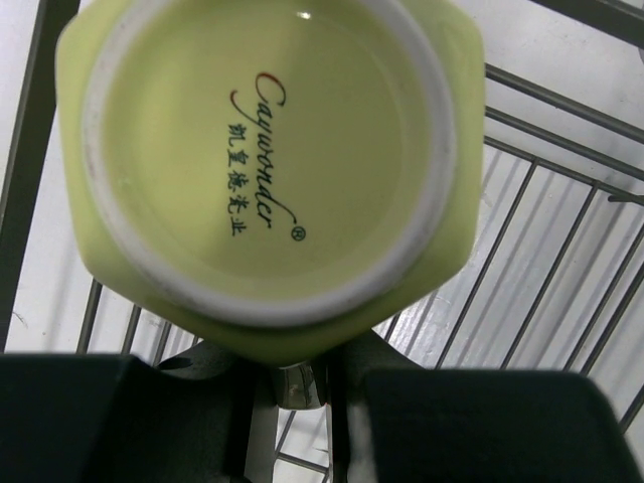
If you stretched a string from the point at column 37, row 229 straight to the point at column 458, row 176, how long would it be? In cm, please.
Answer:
Straight line: 22.9 cm.
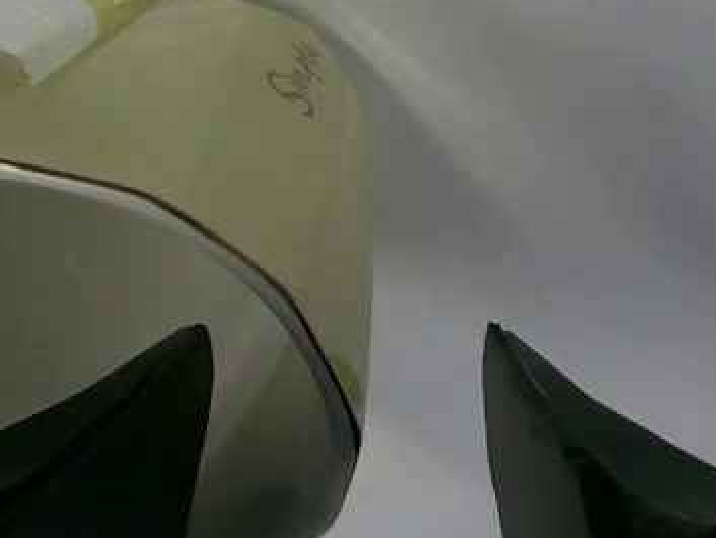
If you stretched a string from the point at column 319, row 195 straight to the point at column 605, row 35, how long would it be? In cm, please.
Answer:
Straight line: 10.3 cm.
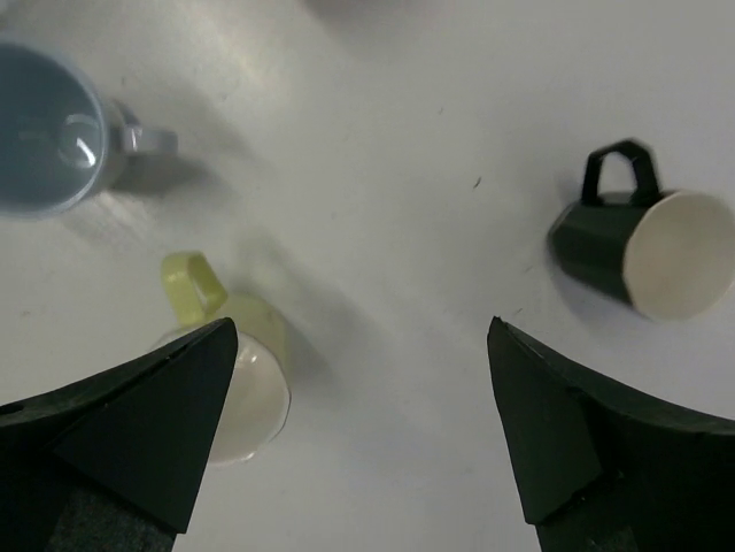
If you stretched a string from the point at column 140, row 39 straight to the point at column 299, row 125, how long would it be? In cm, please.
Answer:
Straight line: 11.7 cm.
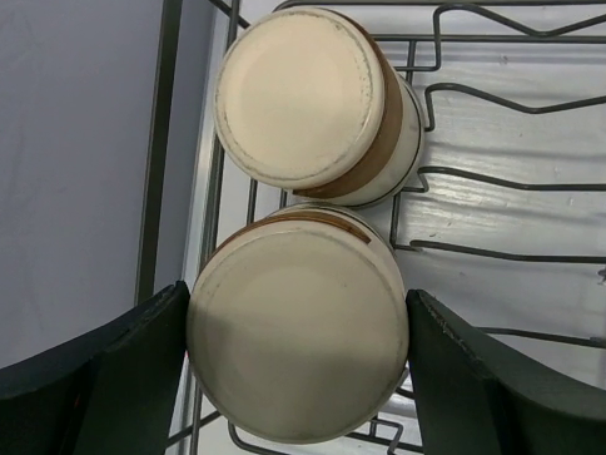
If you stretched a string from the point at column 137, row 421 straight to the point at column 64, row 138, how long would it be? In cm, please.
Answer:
Straight line: 18.2 cm.
